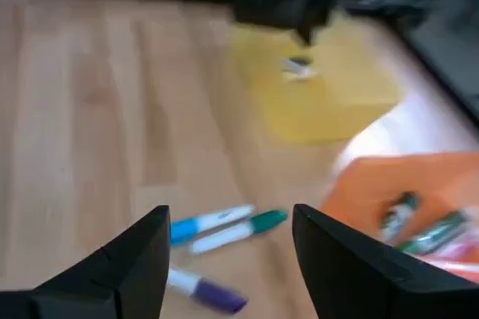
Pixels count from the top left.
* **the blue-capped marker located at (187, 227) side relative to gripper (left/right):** Left.
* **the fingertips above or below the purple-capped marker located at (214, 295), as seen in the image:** Above.
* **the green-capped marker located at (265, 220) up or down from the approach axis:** Down.
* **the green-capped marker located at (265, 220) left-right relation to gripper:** Right.
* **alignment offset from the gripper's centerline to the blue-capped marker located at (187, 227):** 25 millimeters left, then 72 millimeters down.
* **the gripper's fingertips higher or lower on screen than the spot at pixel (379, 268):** Higher.
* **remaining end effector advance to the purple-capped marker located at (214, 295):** 81 millimeters.
